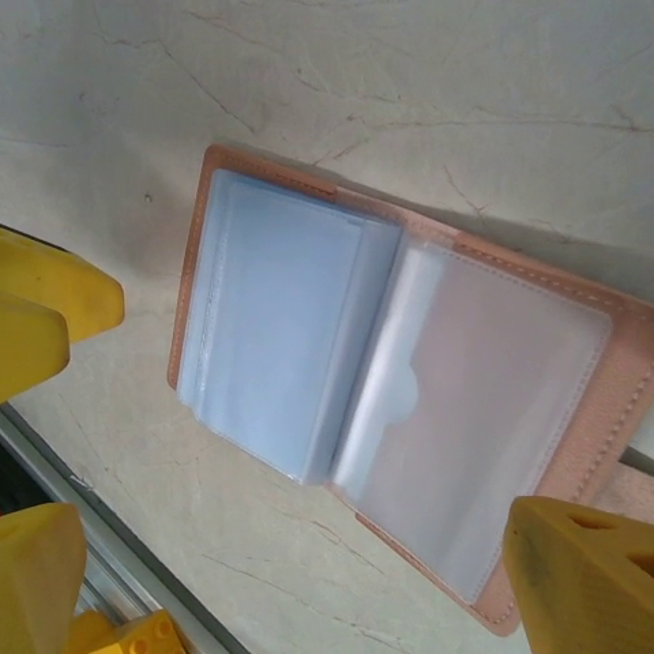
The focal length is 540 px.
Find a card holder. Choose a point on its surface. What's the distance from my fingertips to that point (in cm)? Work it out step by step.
Where the fingertips would meet: at (292, 530), depth ≈ 9.3 cm
Card holder: at (401, 361), depth ≈ 17.1 cm
Ahead = object depth - fingertip depth = 17.1 - 9.3 = 7.8 cm
Right of the fingertips ≈ 3.6 cm
Down from the fingertips ≈ -2.5 cm
Distance = √(ahead² + right² + down²) = √(7.8² + 3.6² + (-2.5)²) = 8.9 cm
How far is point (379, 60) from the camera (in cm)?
15.7
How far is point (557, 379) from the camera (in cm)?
14.5
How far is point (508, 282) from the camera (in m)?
0.148
